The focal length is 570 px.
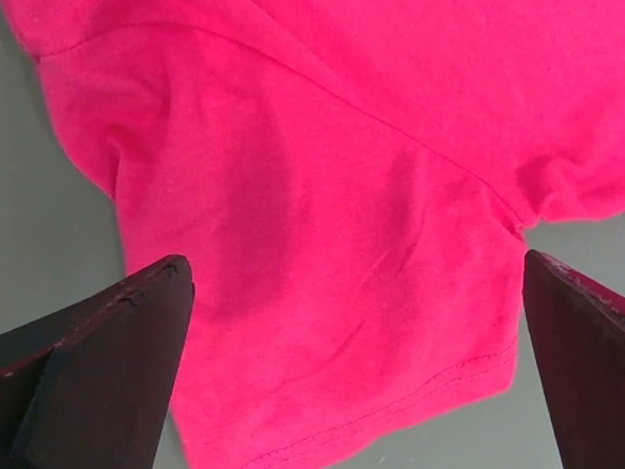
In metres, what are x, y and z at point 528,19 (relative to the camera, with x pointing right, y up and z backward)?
(0.093, 0.093, -0.234)

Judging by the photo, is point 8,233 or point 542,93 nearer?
point 8,233

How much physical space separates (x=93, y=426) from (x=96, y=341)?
0.046 ft

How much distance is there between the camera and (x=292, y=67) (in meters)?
0.21

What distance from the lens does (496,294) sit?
24.3cm

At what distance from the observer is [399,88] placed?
0.23 metres

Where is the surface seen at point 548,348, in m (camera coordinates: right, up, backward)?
(0.053, -0.026, -0.127)

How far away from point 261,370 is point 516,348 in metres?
0.11

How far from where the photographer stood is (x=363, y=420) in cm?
24.1

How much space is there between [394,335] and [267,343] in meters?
0.05

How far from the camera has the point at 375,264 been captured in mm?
233

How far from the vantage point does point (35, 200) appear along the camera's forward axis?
0.21m

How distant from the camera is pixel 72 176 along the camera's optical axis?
0.21 meters

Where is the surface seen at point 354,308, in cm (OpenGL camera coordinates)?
(1.7, -3.0, -23.4)

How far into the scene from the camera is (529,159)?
0.793ft

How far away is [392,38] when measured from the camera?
8.76 inches

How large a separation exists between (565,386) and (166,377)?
0.09m

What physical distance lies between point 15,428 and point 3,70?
16.0 cm

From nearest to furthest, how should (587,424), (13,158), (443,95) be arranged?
(587,424) → (13,158) → (443,95)

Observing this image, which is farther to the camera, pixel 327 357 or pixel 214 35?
pixel 327 357

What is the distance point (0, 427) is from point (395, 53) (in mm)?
191

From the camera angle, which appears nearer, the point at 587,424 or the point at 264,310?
the point at 587,424

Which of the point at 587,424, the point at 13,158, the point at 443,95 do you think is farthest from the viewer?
the point at 443,95
